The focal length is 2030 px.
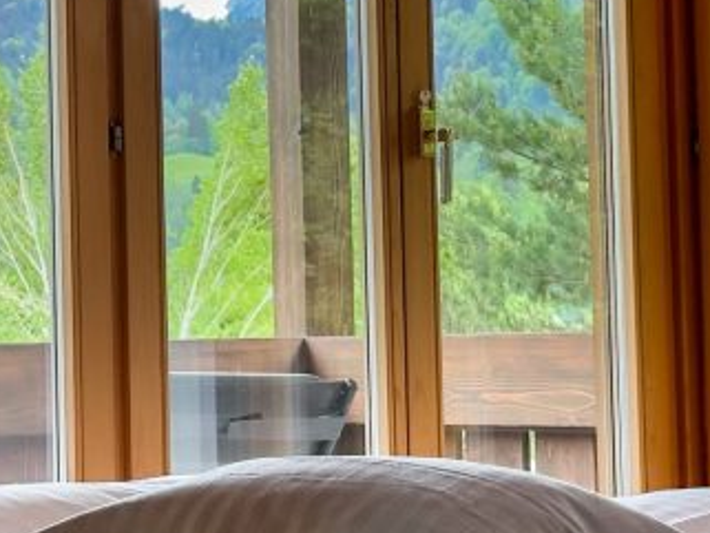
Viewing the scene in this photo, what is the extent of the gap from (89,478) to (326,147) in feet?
2.54

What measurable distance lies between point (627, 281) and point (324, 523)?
2.78 metres

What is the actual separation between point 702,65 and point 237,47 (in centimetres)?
100

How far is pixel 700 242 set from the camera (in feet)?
13.5

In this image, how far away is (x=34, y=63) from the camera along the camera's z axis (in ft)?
11.3

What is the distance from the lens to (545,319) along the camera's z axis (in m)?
4.02

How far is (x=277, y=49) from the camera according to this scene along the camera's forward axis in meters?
3.71

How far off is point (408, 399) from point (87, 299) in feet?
2.24

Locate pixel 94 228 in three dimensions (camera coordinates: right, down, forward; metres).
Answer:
(-0.45, -0.06, 3.48)

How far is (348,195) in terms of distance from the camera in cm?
378

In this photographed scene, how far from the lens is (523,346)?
157 inches

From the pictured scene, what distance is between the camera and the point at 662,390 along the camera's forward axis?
4095mm

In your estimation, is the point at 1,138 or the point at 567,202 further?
the point at 567,202

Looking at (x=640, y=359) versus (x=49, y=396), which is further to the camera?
(x=640, y=359)

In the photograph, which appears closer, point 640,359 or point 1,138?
point 1,138

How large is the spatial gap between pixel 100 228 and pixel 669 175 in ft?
4.13

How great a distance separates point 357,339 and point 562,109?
25.9 inches

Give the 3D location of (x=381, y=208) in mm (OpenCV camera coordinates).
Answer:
(49, -108, 3792)

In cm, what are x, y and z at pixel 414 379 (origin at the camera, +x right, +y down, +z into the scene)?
(11, 21, 382)

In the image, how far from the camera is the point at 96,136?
137 inches

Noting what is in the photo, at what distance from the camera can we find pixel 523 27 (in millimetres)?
3997
